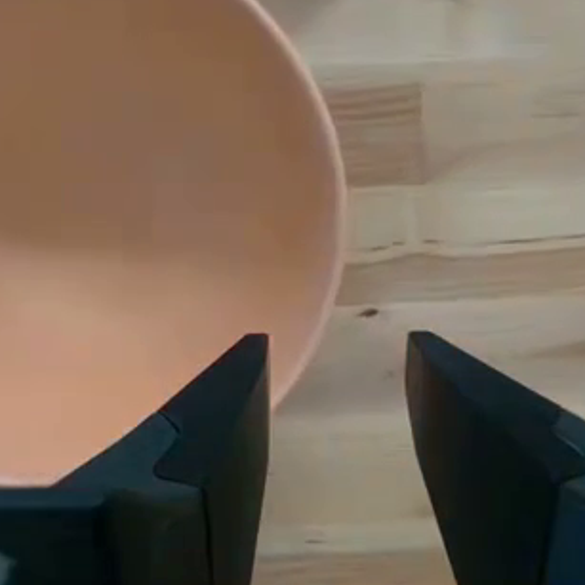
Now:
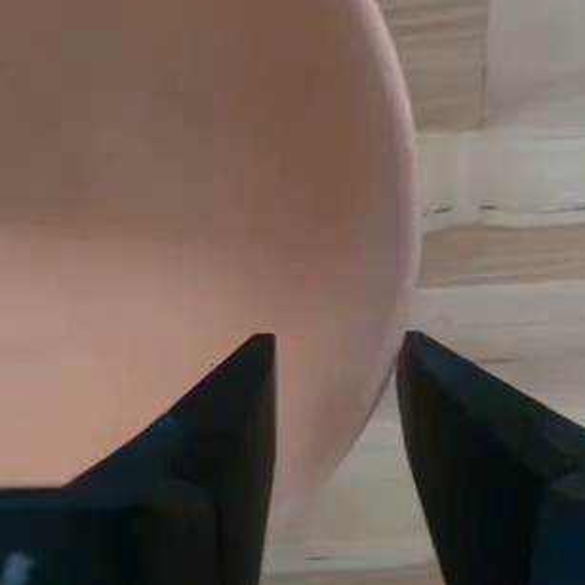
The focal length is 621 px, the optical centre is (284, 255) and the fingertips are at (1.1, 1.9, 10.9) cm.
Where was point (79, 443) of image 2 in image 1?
[110, 420]
